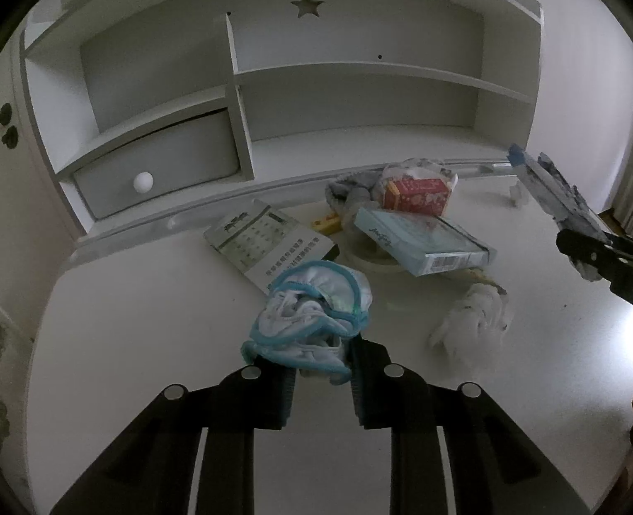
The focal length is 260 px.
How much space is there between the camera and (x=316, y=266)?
0.361 ft

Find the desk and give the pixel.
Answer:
[131,323]

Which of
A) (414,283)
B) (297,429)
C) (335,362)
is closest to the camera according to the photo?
(335,362)

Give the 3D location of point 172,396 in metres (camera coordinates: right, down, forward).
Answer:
(-0.046, 0.044, 0.063)

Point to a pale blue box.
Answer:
[425,245]

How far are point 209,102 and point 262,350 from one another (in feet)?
0.84

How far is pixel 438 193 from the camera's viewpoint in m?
0.17

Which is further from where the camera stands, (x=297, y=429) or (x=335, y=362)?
(x=297, y=429)

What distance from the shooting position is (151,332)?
15.8 cm

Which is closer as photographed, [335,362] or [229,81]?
[335,362]

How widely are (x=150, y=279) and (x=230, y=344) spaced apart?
10.8 cm

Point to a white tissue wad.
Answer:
(471,320)

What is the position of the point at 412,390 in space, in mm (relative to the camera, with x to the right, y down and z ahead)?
(30, 41, 67)

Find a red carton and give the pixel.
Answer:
[417, 194]

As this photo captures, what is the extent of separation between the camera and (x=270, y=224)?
0.654ft

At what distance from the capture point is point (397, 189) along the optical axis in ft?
0.54

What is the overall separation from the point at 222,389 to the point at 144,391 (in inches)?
4.80

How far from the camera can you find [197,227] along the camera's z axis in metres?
0.23

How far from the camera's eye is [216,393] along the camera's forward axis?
6.6 cm

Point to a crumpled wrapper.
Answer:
(554,190)

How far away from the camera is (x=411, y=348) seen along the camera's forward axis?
13.9 centimetres

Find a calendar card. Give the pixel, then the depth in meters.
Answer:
[268,245], 0.185 meters

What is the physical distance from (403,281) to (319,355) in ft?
0.34
